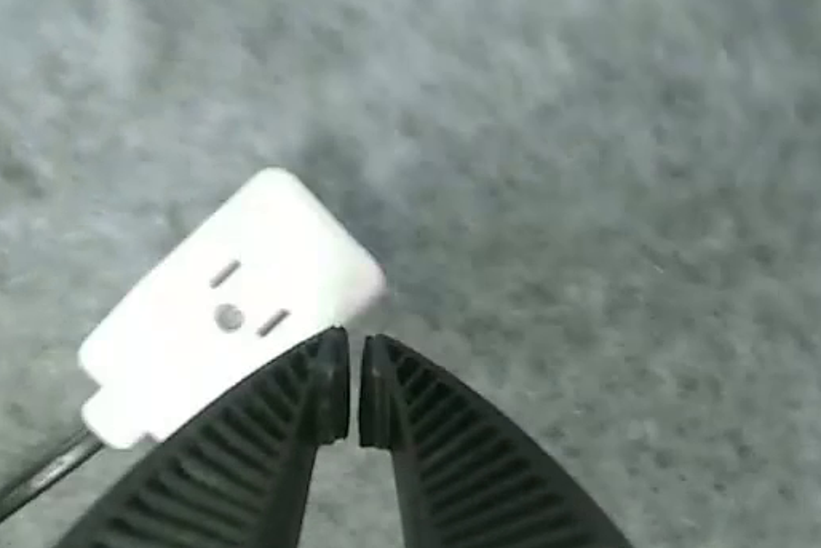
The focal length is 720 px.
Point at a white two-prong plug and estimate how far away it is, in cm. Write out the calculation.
Pixel: (272, 274)
Opposite edges: (99, 436), (335, 218)
Size in pixels = √((335 − 99)² + (436 − 218)²) = 321 px
Physical size ≈ 6.5 cm
Distance from the camera = focal length × physical size ÷ size in pixels = 720 × 6.5 ÷ 321 = 14.6 cm
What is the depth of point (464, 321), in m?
0.15
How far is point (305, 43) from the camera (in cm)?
14.1
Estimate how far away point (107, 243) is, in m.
0.14
